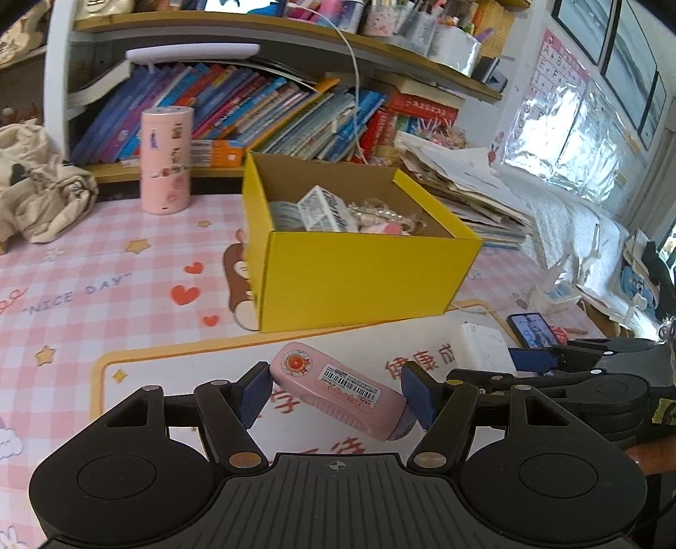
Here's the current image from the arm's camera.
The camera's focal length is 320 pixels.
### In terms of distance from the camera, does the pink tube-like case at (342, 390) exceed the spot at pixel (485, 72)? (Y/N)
N.

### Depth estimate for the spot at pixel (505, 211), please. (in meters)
0.523 m.

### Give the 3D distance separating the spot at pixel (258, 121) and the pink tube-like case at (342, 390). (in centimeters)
57.8 cm.

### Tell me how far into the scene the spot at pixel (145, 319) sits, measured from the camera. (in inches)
11.0 in.

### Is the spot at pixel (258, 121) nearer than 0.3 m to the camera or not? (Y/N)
N.

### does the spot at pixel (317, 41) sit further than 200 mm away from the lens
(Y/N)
Y.

